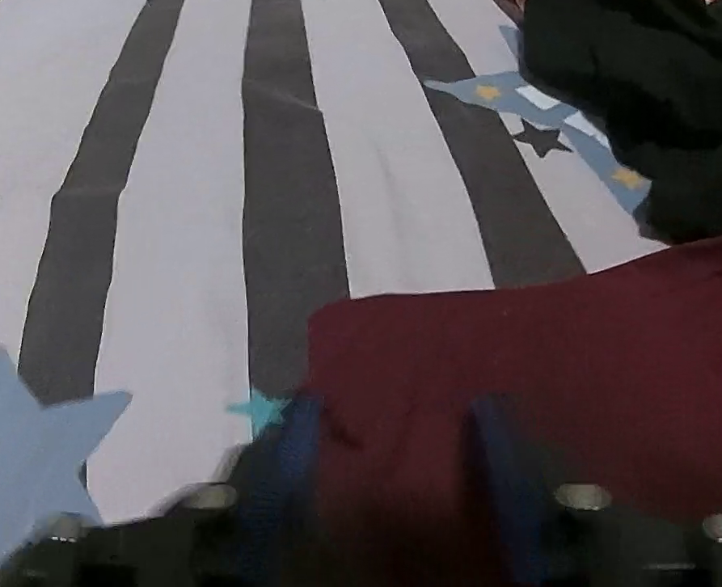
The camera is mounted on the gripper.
[request] Checking: how far is the maroon shirt near (612, 389) from my camera right now? Report lengths in millimetres. A rough figure will do. Digits only.
[reply] 142
[request] Work out how far the bed near (183, 162) is from the camera's viewpoint. Report lengths in millimetres. A rough figure will do. Digits only.
[reply] 234
[request] Estimate the camera's range to the point at (642, 255). Report lengths in millimetres. A rough figure will do. Digits only.
[reply] 203
[request] i need the depth for the point at (313, 532)
Report lengths in millimetres. A rough figure will do. Digits only.
[reply] 134
[request] how far away is the point at (689, 475) from the camera in this shot
Report lengths in millimetres. A rough figure will do. Digits only.
[reply] 121
[request] Which is the far one, the point at (491, 221) or the point at (152, 408)?
[reply] point at (491, 221)
